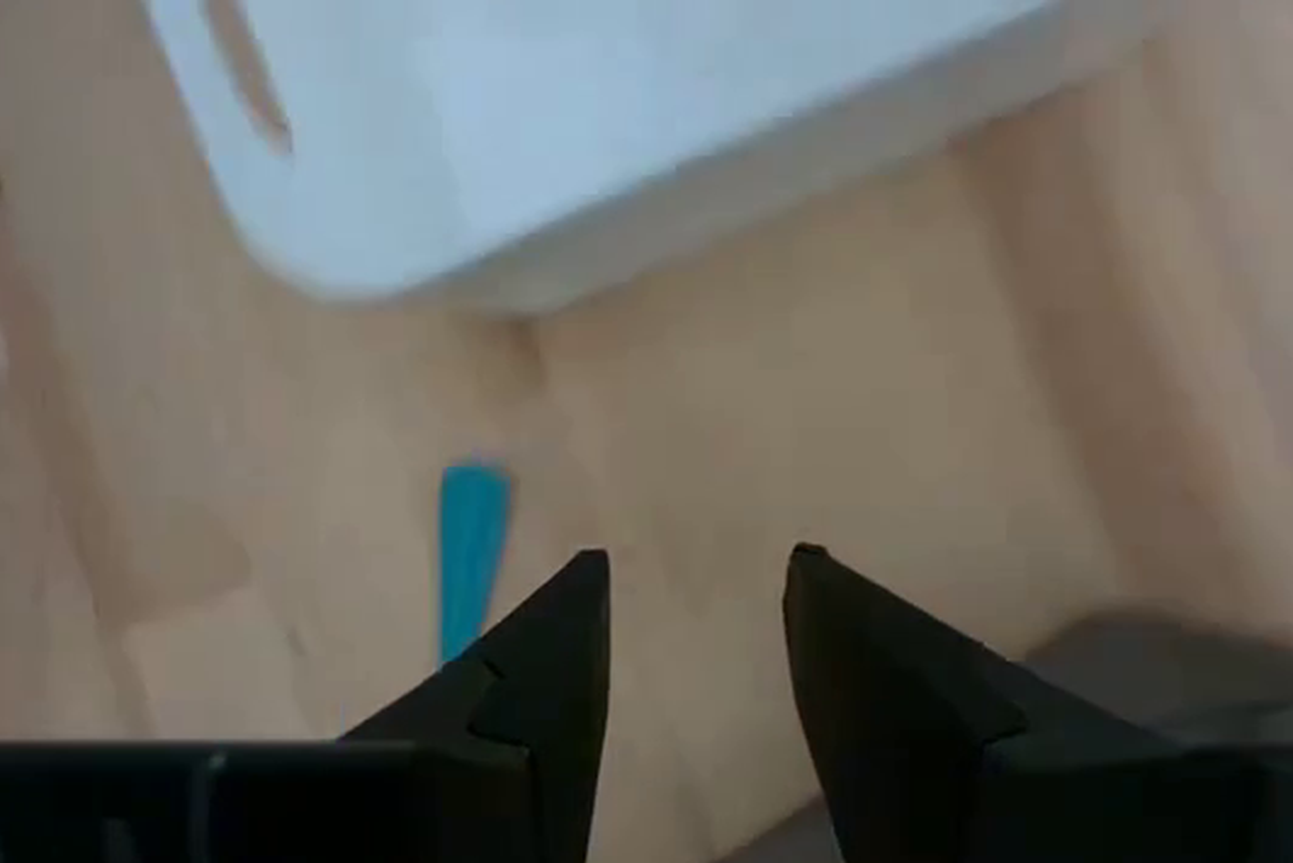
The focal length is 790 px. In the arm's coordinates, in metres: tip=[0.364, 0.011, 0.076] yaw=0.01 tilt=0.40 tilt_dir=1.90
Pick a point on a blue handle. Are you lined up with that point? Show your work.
Blue handle: at (467, 557)
Going straight down, the gripper lands at: (723, 527)
Error right in the image ≈ -0.063 m
Error up in the image ≈ -0.008 m
Image right, in the arm's axes = (cos(yaw), sin(yaw)) = (cos(0.01), sin(0.01)) = (1.000, 0.010)
Image up, in the arm's axes = (-sin(yaw), cos(yaw)) = (-0.010, 1.000)
Move = error right × image right + error up × image up = -0.063 × (1.000, 0.010) + (-0.008) × (-0.010, 1.000) = (-0.063, -0.009) m
New position = tip + move = (0.364, 0.011) + (-0.063, -0.009) = (0.301, 0.002) m
Length of the move = √((-0.063)² + (-0.009)²) = 0.064 m
Lined up (within 0.02 m)? 0.064 ≥ 0.02, so no
